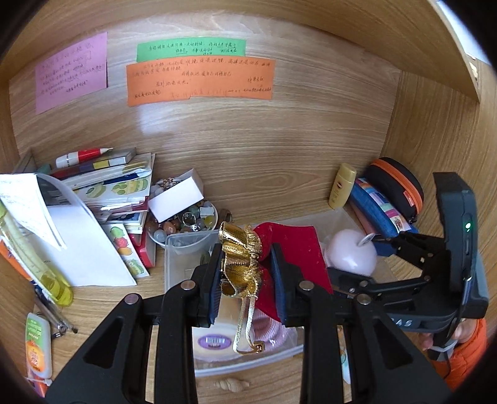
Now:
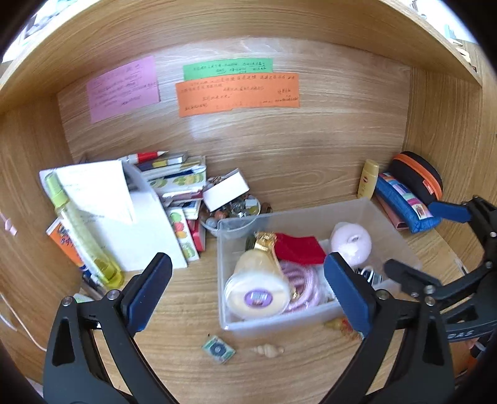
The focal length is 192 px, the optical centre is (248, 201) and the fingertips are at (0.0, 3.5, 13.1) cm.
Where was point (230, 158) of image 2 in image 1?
[185, 157]
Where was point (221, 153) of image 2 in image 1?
[174, 151]
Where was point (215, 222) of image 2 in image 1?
[164, 237]
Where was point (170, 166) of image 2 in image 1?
[112, 167]
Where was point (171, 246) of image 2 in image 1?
[115, 263]
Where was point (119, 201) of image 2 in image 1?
[42, 223]
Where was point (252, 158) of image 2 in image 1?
[210, 158]
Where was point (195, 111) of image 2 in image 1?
[147, 99]
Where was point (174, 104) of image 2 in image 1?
[123, 91]
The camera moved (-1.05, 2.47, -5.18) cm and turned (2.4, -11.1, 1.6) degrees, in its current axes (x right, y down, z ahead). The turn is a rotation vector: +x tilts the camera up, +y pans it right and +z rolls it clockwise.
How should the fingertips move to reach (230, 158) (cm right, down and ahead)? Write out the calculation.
Same point in image 1: (185, 157)
Lens distortion: too large to triangulate
Depth ~ 34.4 cm
Right of the camera = (x - centre x) * depth / focal length = (230 - 248) * 34.4 / 192 = -3.2 cm
Down from the camera = (y - centre y) * depth / focal length = (158 - 201) * 34.4 / 192 = -7.7 cm
Offset = (right, down, depth) - fingertips = (-3.2, -7.7, 34.4) - (0.0, 3.5, 13.1) = (-3.2, -11.2, 21.3) cm
Between the fingers? no
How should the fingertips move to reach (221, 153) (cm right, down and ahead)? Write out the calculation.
Same point in image 1: (174, 151)
Lens distortion: too large to triangulate
Depth ~ 33.5 cm
Right of the camera ~ -4.9 cm
Down from the camera ~ -8.6 cm
Offset = (right, down, depth) - fingertips = (-4.9, -8.6, 33.5) - (0.0, 3.5, 13.1) = (-4.9, -12.1, 20.4) cm
Between the fingers? no
